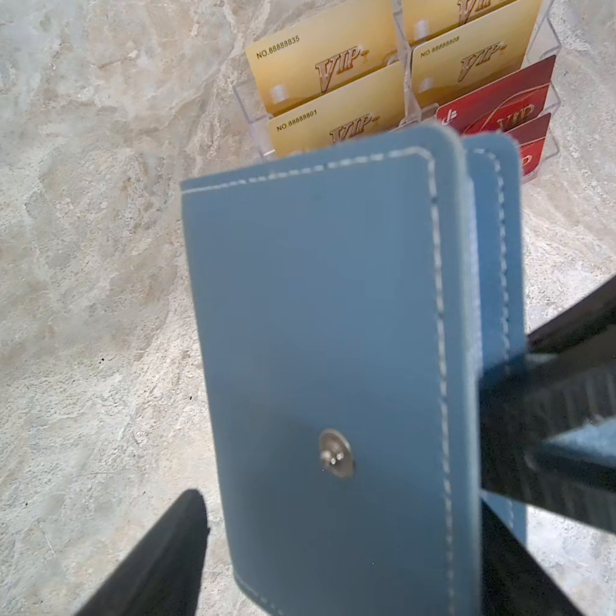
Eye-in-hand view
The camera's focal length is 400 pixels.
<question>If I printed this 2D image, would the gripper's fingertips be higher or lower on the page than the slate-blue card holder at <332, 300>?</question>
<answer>The gripper's fingertips are lower in the 2D image.</answer>
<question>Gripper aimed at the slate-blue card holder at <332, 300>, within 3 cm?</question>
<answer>no</answer>
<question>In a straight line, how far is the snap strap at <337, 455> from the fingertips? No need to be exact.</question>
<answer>Distance is 1 in.</answer>
